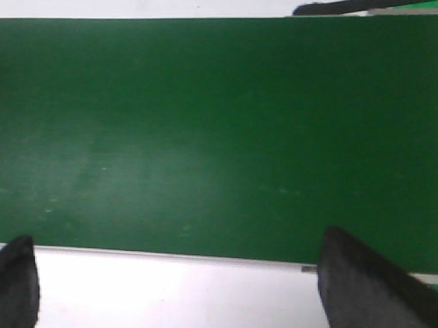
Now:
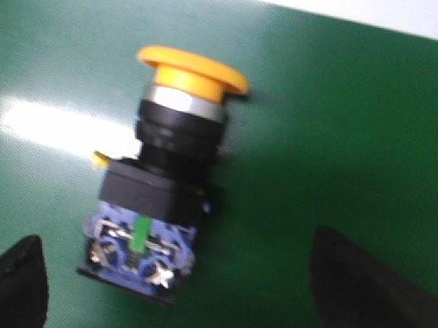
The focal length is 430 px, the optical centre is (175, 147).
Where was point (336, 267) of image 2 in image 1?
on the gripper
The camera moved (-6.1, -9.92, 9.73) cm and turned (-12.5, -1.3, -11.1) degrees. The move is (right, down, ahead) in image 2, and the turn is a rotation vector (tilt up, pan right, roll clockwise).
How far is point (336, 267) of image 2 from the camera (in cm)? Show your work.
In image 1: it moves with the camera, so can't triangulate
Estimated depth ≈ 9.8 cm
